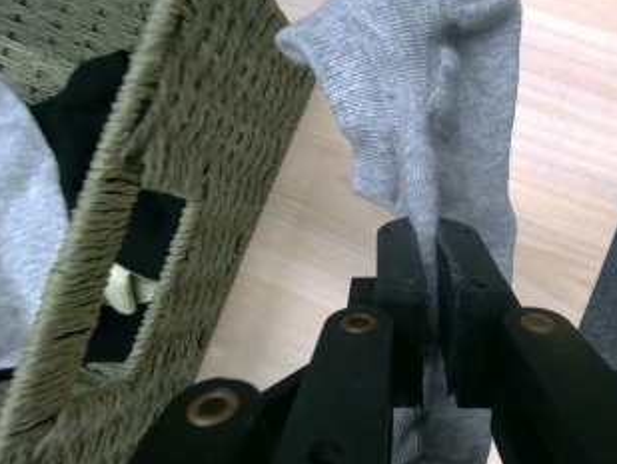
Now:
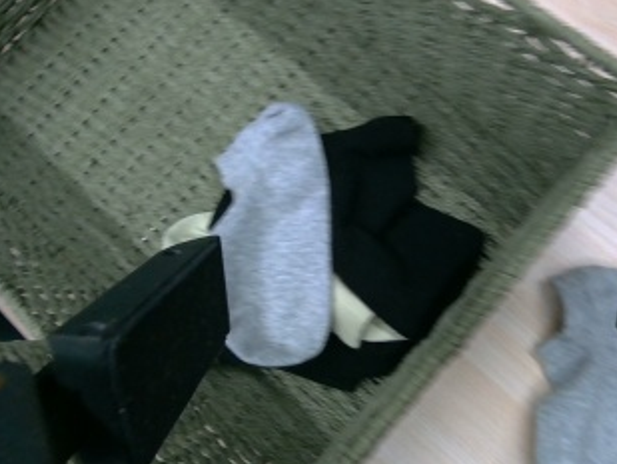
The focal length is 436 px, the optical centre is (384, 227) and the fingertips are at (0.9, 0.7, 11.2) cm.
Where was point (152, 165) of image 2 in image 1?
out of view
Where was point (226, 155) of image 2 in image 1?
out of view
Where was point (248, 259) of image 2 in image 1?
out of view
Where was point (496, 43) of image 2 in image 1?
out of view
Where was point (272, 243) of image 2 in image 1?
[6, 235]
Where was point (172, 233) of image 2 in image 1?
out of view
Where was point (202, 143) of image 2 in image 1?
out of view
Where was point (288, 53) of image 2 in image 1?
out of view
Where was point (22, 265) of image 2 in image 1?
out of view
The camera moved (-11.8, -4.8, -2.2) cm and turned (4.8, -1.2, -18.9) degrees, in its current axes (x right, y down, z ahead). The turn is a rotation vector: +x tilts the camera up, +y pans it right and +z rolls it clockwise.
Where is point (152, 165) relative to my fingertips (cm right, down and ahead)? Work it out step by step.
Match in image 1: out of view, so can't triangulate
Depth by eye ≈ 30.3 cm
Right of the camera ≈ -16.3 cm
Down from the camera ≈ -4.4 cm
From the fingertips = (right, down, depth) - fingertips = (-16.3, -4.4, 30.3) - (0.9, 0.7, 11.2) = (-17.2, -5.1, 19.1) cm
Between the fingers? no
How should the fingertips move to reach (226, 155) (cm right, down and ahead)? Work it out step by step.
Match in image 1: out of view, so can't triangulate
Depth by eye ≈ 26.3 cm
Right of the camera = (x - centre x) * depth / focal length = (226 - 384) * 26.3 / 436 = -9.5 cm
Down from the camera = (y - centre y) * depth / focal length = (155 - 227) * 26.3 / 436 = -4.3 cm
From the fingertips = (right, down, depth) - fingertips = (-9.5, -4.3, 26.3) - (0.9, 0.7, 11.2) = (-10.4, -5.0, 15.1) cm
Between the fingers? no
